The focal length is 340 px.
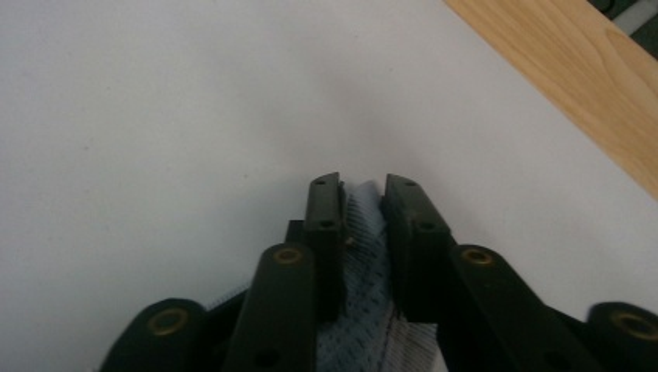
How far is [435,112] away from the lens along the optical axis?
0.132 m

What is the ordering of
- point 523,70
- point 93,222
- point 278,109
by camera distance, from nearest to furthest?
point 93,222, point 278,109, point 523,70

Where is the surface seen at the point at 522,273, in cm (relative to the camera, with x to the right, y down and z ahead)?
(6.7, 3.1, 11.6)

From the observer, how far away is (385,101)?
0.131 metres

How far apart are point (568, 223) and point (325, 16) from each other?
0.125 meters

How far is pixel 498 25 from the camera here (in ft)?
0.582

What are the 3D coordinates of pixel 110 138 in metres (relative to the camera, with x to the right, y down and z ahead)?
(-0.072, -0.016, 0.112)

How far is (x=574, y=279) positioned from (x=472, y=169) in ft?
0.170

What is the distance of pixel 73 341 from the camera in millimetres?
93

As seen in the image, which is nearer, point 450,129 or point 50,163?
point 50,163

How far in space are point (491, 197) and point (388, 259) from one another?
5.9 centimetres

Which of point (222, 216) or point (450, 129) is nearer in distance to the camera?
point (222, 216)

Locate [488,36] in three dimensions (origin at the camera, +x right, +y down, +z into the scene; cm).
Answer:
(8.3, -7.8, 17.4)

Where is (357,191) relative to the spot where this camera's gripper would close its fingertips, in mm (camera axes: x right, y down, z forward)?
(0, -5, -13)

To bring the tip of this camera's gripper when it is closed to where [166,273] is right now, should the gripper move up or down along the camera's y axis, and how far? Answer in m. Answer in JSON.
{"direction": "down", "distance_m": 0.020}

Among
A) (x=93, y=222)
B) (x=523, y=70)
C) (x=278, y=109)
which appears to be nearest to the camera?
(x=93, y=222)

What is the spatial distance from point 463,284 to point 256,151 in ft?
0.264

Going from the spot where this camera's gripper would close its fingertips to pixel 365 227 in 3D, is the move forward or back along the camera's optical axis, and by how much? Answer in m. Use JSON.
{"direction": "back", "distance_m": 0.019}

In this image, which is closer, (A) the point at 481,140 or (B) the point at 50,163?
(B) the point at 50,163

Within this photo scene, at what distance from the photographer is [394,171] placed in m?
0.122

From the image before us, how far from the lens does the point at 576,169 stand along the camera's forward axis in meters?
0.133

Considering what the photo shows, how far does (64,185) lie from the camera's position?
0.105 metres

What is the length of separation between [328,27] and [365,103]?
3.8 cm

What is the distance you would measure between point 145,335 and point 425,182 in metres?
0.098

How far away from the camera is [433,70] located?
139mm

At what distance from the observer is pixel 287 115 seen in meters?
0.123

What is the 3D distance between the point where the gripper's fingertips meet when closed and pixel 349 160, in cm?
1.8
